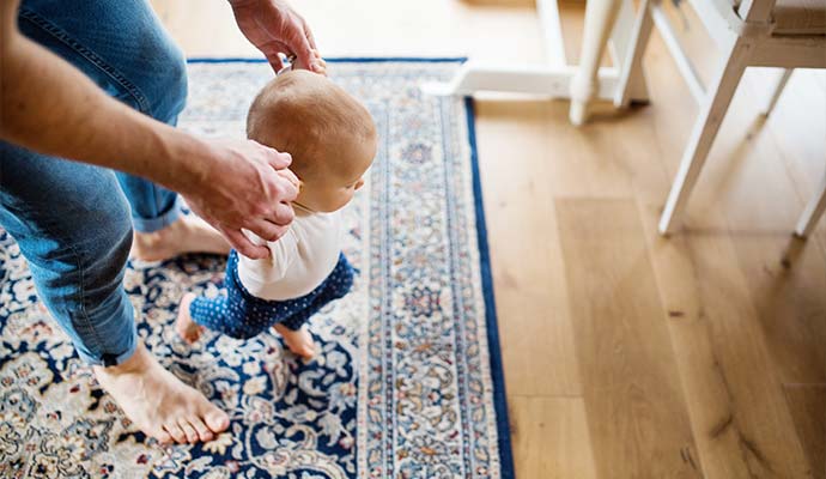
<question>Is the white chair leg at pixel (703, 135)'s width under 0.02 m?</question>
<answer>Nope</answer>
<question>Say the depth of the blue polka dot pants at pixel (266, 311).</question>
<answer>1.7 m</answer>
